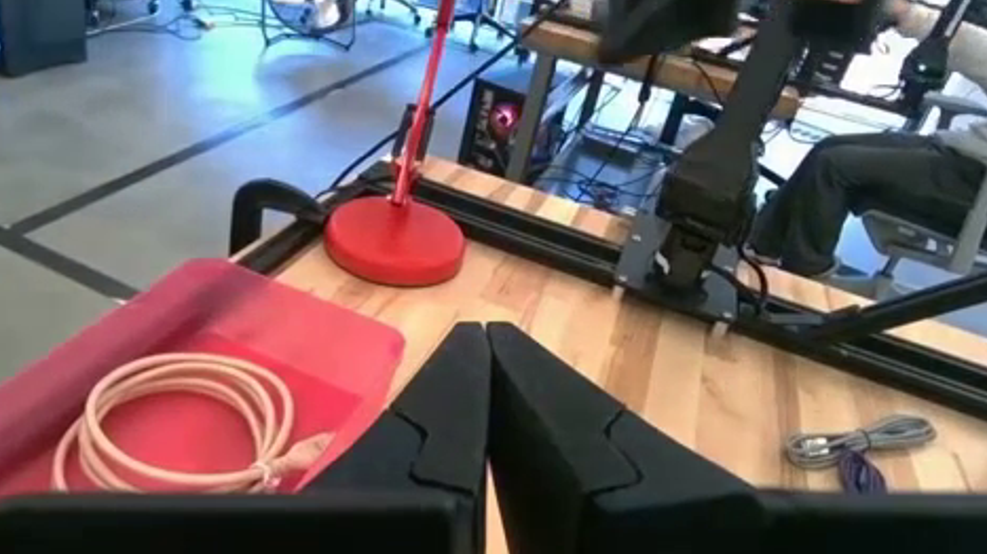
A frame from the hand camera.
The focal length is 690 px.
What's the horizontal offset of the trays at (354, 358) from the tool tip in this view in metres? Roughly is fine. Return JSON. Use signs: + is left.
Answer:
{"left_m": 0.07}
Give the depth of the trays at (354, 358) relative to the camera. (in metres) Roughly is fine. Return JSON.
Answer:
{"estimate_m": 0.52}
